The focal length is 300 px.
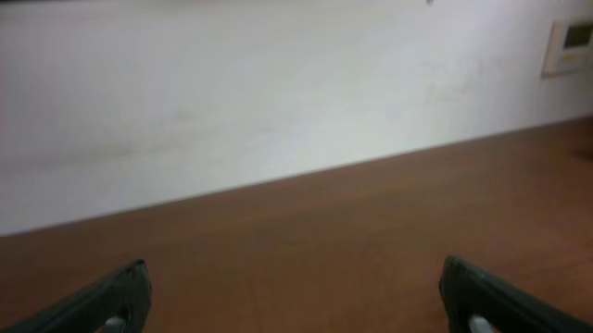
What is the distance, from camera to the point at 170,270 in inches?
16.95

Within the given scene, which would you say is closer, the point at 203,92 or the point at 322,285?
the point at 322,285

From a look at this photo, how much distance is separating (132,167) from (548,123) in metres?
1.05

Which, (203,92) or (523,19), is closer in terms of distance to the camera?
(203,92)

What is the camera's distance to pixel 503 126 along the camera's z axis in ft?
2.59

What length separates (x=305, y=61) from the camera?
600 millimetres

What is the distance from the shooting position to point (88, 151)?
55.9cm

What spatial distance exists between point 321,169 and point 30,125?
1.819ft

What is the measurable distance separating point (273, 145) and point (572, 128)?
2.520 feet

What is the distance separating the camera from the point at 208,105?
584 millimetres

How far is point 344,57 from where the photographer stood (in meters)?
0.62

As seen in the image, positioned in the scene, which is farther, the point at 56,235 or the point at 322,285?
the point at 56,235

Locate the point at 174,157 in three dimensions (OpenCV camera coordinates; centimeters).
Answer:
(-24.8, -1.9, 60.4)

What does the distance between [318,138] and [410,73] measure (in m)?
0.25

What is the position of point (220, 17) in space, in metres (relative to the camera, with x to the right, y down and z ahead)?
(-0.139, -0.269, 0.535)

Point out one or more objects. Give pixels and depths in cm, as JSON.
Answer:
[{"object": "pale wall", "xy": [279, 92], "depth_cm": 60.9}]

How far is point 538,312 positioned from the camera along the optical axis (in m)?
0.06

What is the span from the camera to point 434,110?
0.72 metres
